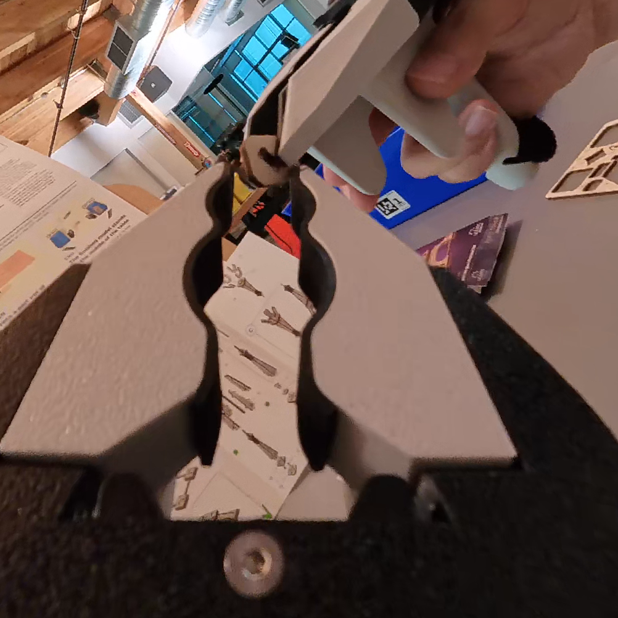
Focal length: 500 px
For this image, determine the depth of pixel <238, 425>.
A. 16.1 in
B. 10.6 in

A

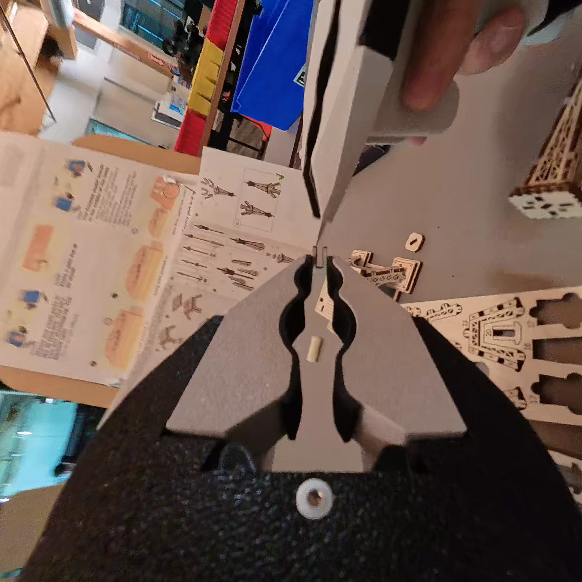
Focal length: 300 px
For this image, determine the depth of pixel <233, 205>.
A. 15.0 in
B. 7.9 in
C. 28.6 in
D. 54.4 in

A

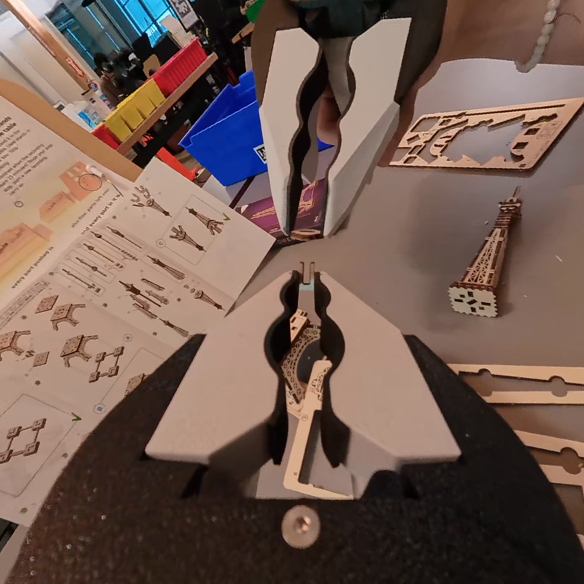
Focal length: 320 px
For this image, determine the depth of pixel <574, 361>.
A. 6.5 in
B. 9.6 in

A

